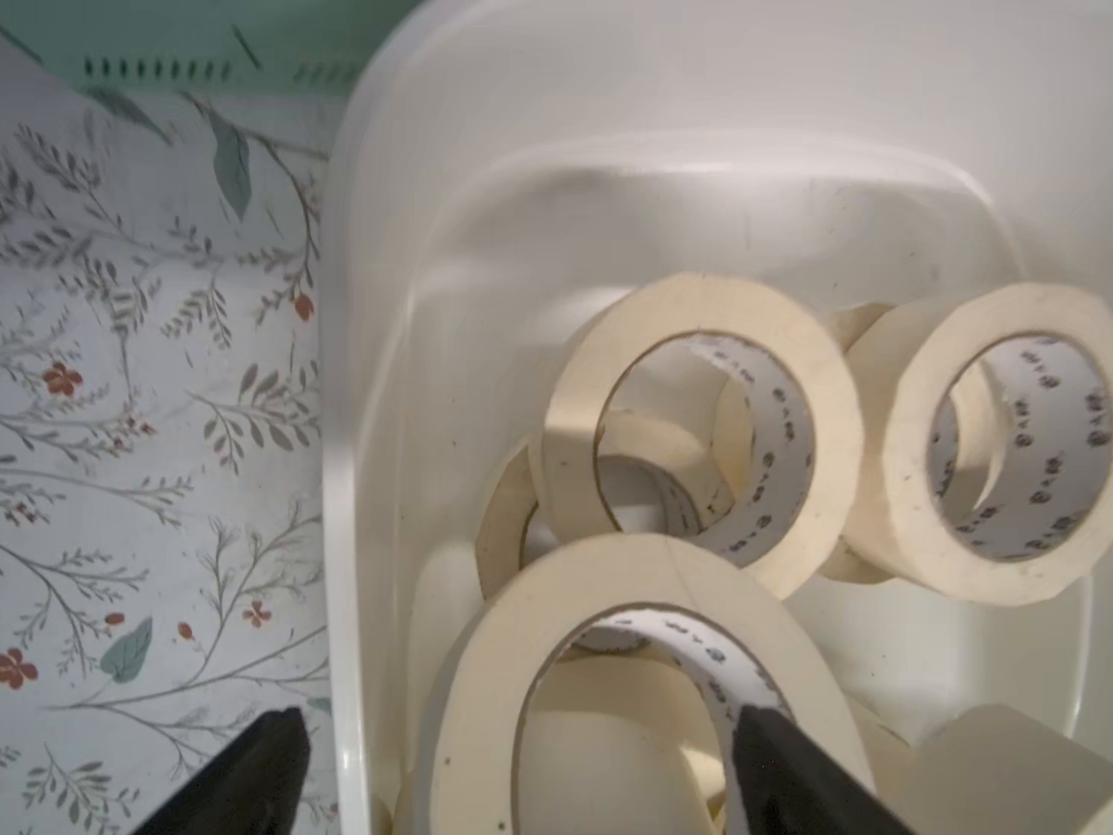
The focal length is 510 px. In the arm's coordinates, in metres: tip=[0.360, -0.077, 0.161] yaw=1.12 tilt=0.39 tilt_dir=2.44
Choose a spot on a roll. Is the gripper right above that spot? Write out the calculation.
Roll: pixel (1057, 351)
Where the gripper would land: (505, 682)
Gap right in the picture ≈ 0.217 m
Gap up in the picture ≈ 0.075 m
Picture right, in the arm's axes = (cos(yaw), sin(yaw)) = (cos(1.12), sin(1.12)) = (0.436, 0.900)
Picture up, in the arm's axes = (-sin(yaw), cos(yaw)) = (-0.900, 0.436)
Move = gap right × picture right + gap up × picture up = 0.217 × (0.436, 0.900) + 0.075 × (-0.900, 0.436) = (0.027, 0.228) m
Target = tip + move = (0.360, -0.077) + (0.027, 0.228) = (0.387, 0.151) m
Length of the move = √(0.027² + 0.228²) = 0.230 m
Lined up (within 0.02 m)? 0.230 ≥ 0.02, so no
